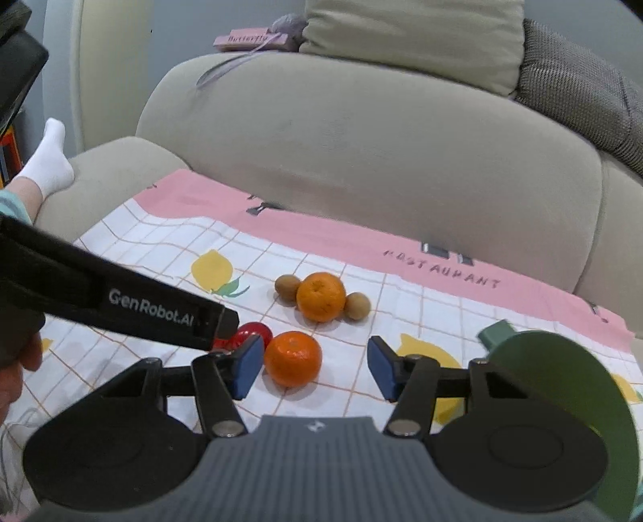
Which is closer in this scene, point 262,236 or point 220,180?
point 262,236

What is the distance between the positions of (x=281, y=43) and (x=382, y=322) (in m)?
0.58

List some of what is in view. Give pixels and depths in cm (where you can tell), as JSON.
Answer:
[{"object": "green round dish", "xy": [563, 385], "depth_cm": 18.4}, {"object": "white sock", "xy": [50, 156]}]

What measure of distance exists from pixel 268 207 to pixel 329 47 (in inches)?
12.86

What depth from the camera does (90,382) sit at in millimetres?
189

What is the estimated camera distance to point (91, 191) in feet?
1.27

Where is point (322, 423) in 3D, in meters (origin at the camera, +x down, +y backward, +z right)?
(0.031, -0.054, 0.001)

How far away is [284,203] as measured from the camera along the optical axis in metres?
0.50

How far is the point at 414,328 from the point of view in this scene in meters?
0.29

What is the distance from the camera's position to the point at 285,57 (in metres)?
0.47

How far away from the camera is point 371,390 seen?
22.6cm

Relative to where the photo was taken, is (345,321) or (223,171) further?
(223,171)

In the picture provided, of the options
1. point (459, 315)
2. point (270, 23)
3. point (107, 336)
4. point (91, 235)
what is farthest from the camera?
point (270, 23)

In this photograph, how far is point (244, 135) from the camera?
492 mm

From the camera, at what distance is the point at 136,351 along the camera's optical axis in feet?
0.73

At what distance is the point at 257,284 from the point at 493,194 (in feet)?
1.21

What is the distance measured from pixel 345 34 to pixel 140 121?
498 millimetres

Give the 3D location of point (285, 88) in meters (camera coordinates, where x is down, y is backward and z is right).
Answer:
(-0.317, -0.456, -0.059)
